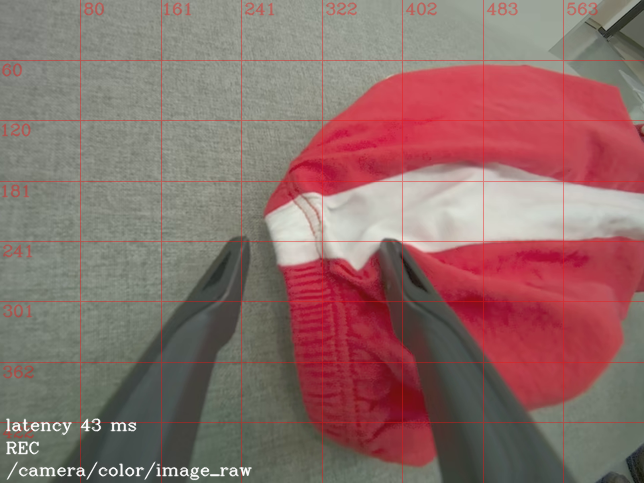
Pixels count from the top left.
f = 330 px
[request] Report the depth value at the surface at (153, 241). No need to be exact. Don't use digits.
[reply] one hundred eight millimetres
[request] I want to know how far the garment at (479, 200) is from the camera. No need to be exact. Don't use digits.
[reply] one hundred twenty-three millimetres
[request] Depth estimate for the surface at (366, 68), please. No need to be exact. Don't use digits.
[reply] two hundred three millimetres
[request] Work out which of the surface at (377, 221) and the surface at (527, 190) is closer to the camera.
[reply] the surface at (377, 221)
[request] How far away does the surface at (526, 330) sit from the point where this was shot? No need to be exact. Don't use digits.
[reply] one hundred seventeen millimetres
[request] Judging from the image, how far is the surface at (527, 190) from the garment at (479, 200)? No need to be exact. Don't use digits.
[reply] twenty-eight millimetres
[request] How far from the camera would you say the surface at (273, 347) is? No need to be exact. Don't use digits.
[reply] one hundred fifteen millimetres
